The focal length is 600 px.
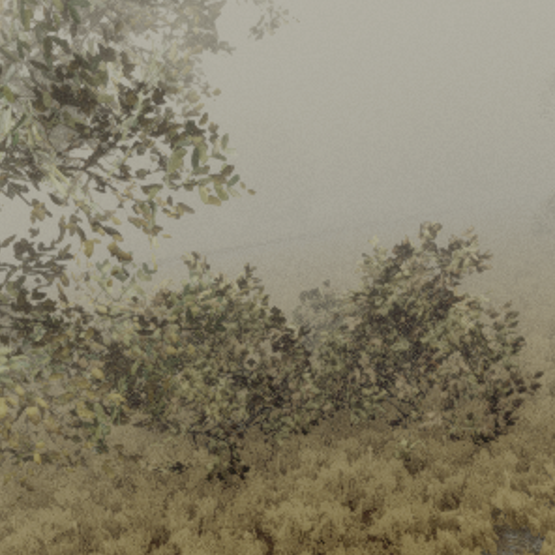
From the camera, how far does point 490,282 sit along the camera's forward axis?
24149mm

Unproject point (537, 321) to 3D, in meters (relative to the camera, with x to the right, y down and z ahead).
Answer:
(7.35, 1.27, 16.78)

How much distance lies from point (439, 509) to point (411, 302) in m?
3.32

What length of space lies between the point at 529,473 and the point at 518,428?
1981 millimetres

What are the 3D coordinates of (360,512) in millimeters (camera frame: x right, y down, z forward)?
(1214, 3418, 8542)

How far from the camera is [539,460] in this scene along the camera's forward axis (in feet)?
30.0

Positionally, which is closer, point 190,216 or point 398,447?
point 398,447

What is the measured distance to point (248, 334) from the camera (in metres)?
9.86

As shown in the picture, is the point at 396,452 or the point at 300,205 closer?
the point at 396,452

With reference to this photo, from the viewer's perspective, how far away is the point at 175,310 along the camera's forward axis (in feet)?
28.0

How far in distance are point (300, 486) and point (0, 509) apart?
4.71 meters

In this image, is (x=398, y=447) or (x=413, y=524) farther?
(x=398, y=447)

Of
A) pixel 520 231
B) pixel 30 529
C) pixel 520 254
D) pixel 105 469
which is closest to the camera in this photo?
pixel 30 529

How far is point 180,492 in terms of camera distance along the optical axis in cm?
898

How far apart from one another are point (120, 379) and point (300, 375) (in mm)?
3893

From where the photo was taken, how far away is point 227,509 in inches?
338

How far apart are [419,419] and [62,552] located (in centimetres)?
610

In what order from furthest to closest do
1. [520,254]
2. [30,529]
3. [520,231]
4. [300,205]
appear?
[300,205] → [520,231] → [520,254] → [30,529]

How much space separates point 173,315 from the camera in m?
8.46
